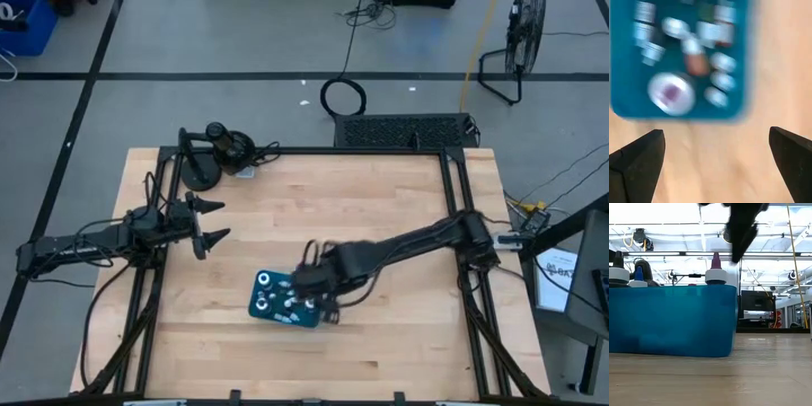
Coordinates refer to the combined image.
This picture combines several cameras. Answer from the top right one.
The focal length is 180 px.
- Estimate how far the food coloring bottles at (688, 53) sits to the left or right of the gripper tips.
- Left by 1.0 in
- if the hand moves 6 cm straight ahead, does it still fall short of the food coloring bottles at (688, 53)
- Yes
